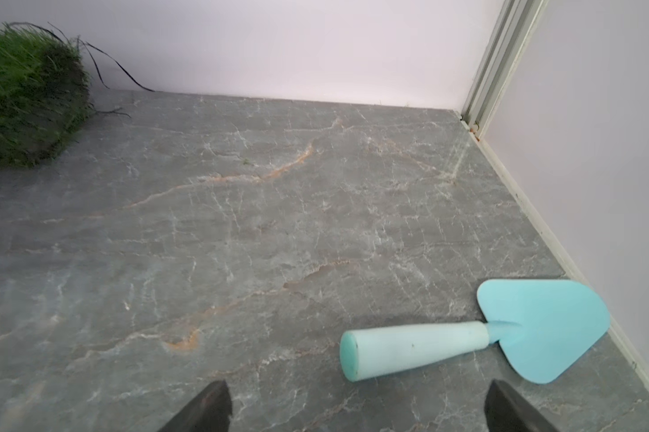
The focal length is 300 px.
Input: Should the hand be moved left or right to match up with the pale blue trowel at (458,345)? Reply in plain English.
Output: Right for the pale blue trowel at (458,345).
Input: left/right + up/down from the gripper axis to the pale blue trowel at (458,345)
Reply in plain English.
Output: Move 0.065 m to the right and 0.061 m down.
